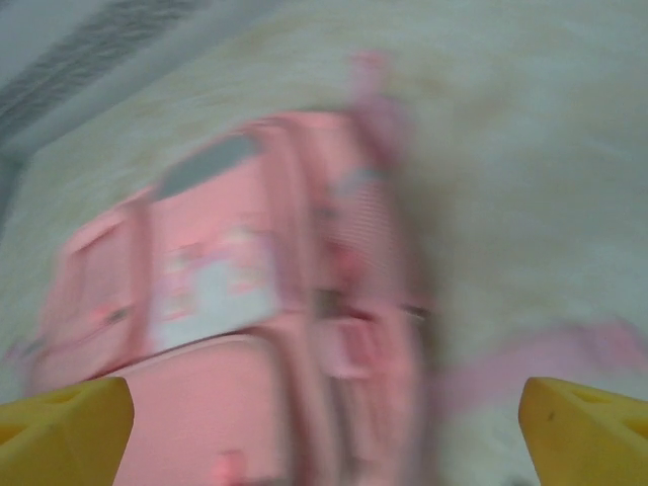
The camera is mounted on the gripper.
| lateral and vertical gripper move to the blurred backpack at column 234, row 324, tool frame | Left 2.3 inches and down 3.4 inches. |
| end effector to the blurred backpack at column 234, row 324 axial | 5.7 inches. |
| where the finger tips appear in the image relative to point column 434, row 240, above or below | Below. |
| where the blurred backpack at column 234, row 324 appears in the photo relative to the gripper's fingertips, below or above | Above. |
